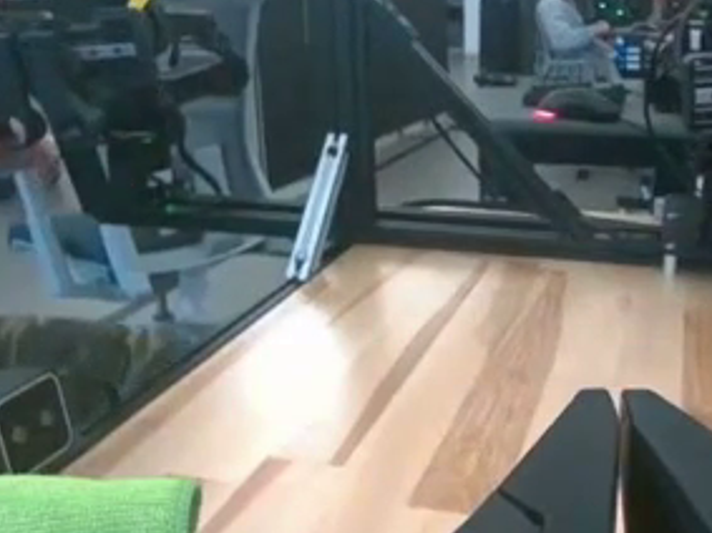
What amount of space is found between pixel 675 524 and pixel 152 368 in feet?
1.734

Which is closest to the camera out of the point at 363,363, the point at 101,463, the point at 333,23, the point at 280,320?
the point at 101,463

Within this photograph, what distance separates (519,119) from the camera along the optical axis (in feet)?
3.627

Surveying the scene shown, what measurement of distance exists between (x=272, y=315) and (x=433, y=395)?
0.188m

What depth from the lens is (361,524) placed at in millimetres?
397

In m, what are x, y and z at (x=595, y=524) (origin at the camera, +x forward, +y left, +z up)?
(0.065, -0.020, -0.021)

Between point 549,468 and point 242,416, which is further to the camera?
point 242,416

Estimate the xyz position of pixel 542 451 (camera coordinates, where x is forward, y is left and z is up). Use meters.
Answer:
(0.082, -0.019, -0.019)

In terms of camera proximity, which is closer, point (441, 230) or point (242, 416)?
point (242, 416)

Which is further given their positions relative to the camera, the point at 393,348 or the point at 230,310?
the point at 230,310

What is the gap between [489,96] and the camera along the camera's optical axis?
1.339 meters

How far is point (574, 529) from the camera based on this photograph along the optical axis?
0.064 m

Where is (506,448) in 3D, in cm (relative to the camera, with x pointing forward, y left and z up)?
(44.8, -8.4, -10.2)

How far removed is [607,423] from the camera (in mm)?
87

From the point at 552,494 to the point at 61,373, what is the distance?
439 mm

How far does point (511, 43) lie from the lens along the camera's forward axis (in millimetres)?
1800

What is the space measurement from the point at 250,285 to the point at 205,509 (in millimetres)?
462

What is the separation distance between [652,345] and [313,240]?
0.319 m

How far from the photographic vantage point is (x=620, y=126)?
1.067 m

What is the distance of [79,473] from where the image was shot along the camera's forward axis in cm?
46.2

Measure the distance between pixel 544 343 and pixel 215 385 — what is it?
223mm

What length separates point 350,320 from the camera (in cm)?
63.9

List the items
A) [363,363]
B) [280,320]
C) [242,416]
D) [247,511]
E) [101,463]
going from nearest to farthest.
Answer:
1. [247,511]
2. [101,463]
3. [242,416]
4. [363,363]
5. [280,320]
